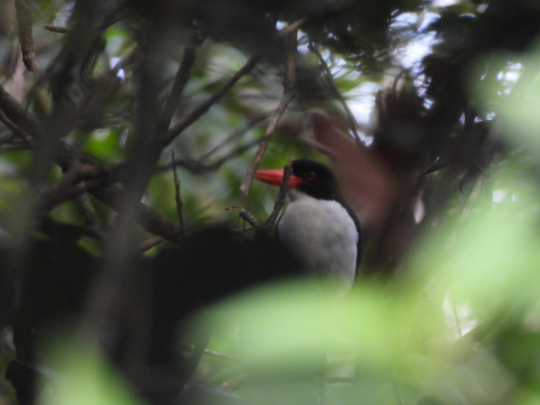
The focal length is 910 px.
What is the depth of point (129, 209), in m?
0.500
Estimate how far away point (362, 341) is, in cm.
49.9
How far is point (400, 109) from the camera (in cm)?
64.0
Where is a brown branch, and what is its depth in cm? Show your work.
Location: (277, 114)
Opposite edges: (245, 195), (296, 31)
Span in pixels = sqrt((296 - 245)^2 + (195 - 31)^2) = 172 px
Physical span ≈ 14.0 cm
Distance from the camera = focal length * physical span / span in pixels = 910 * 14.0 / 172 = 74.1 cm
